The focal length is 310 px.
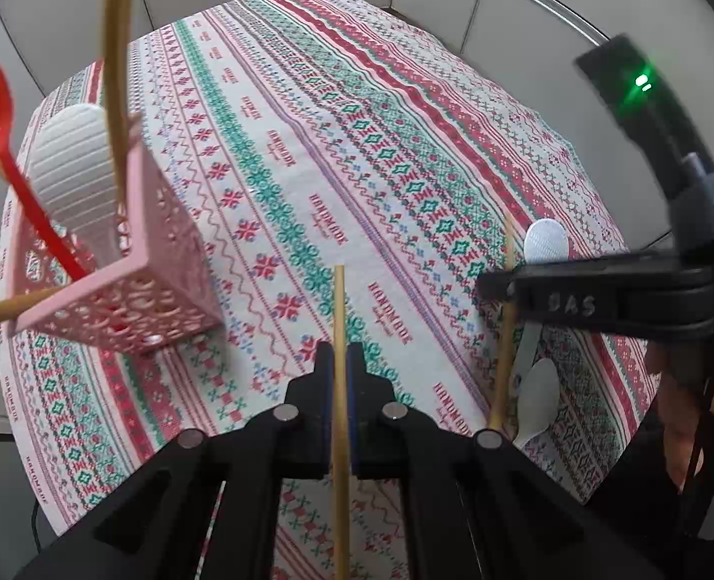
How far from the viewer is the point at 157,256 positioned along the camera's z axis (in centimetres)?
8.5

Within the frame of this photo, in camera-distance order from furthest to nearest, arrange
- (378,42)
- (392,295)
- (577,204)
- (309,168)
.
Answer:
(378,42)
(577,204)
(309,168)
(392,295)

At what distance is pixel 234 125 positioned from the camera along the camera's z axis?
0.213 m

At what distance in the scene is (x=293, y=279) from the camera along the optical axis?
0.177 m

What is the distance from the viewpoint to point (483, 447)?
2.58 inches

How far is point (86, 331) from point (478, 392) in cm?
20.9

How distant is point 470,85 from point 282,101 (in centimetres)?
20.4

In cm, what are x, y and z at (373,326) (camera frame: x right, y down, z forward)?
(0.9, 2.1, 17.5)

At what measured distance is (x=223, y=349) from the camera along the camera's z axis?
0.159 meters

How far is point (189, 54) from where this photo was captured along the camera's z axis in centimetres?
25.1

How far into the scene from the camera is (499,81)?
0.662 meters

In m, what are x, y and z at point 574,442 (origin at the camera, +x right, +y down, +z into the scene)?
(0.162, 0.114, 0.163)

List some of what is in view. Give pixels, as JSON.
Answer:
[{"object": "single wooden chopstick", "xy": [339, 409]}]

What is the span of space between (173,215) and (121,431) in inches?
5.40

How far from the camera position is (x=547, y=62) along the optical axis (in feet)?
1.592

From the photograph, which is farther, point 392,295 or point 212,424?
point 392,295

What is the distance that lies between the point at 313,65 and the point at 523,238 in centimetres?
26.1

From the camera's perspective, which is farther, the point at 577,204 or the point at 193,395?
the point at 577,204
